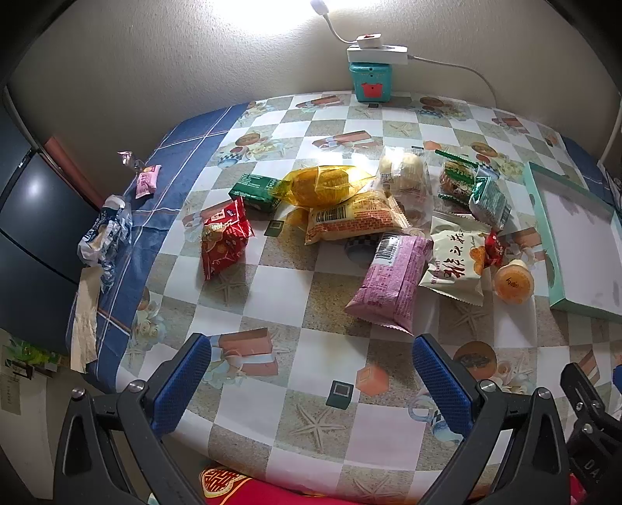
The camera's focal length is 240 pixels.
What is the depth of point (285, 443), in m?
0.177
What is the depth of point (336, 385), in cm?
19.8
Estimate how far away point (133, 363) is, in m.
0.244
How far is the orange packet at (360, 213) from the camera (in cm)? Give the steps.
Physical size ≈ 9.4 cm
Opposite edges: (308, 221), (398, 209)
Size in the image = √((398 - 308)² + (221 - 209)²) = 91 px
Depth = focal length · physical size / size in the image = 240 · 9.4 / 91 = 24.8 cm
